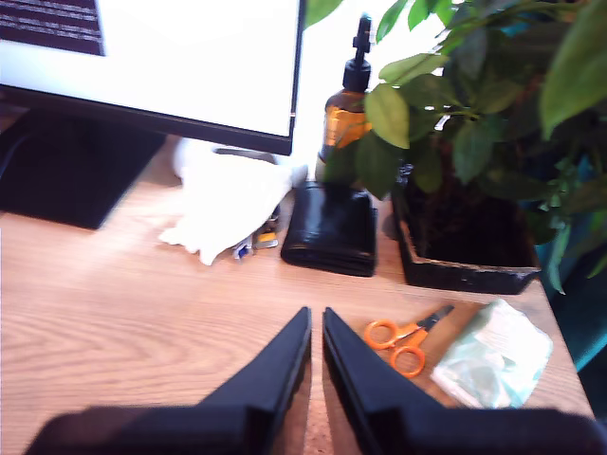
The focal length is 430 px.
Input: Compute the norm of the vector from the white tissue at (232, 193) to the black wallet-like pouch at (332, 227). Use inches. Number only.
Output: 4.2
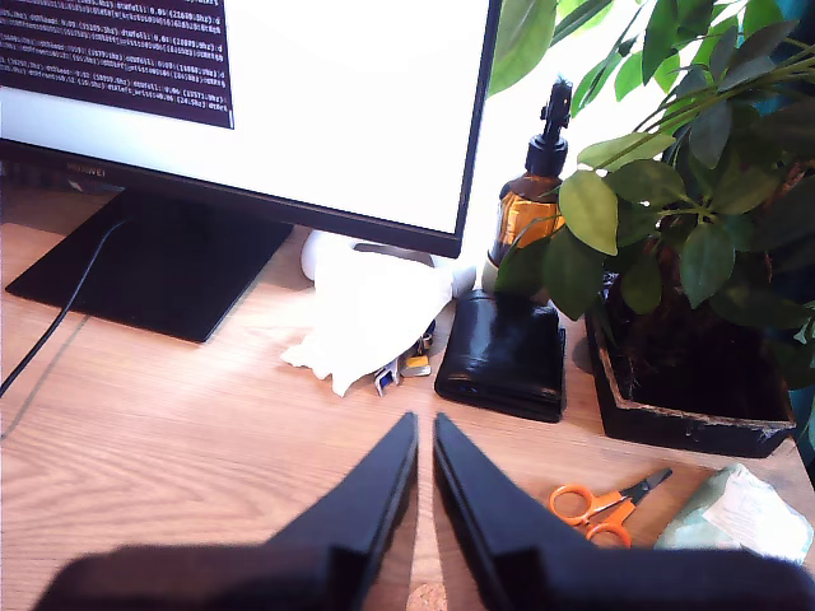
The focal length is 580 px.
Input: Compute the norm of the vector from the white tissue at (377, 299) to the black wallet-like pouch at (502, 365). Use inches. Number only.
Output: 4.2
